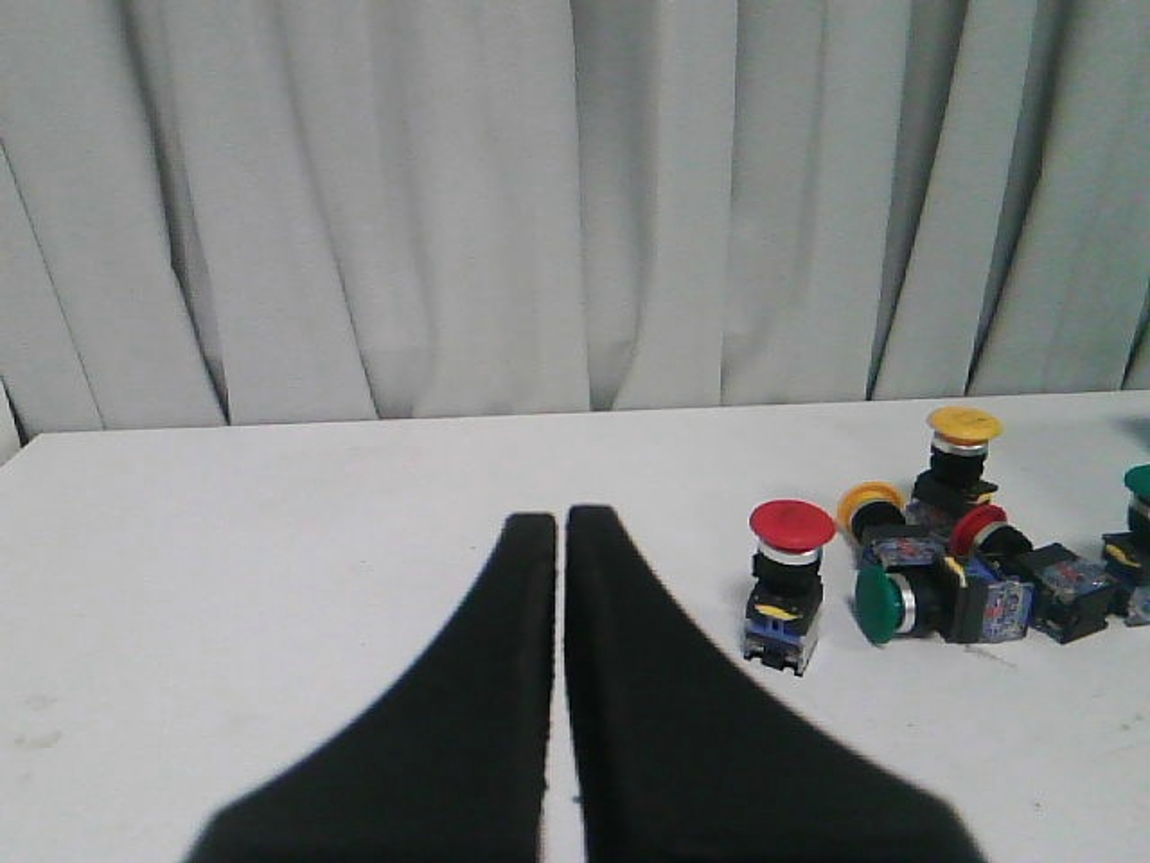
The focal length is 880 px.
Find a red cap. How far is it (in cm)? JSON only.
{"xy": [793, 525], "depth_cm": 41.9}
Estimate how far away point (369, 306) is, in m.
0.65
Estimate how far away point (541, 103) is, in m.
0.59
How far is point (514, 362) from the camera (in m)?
0.68
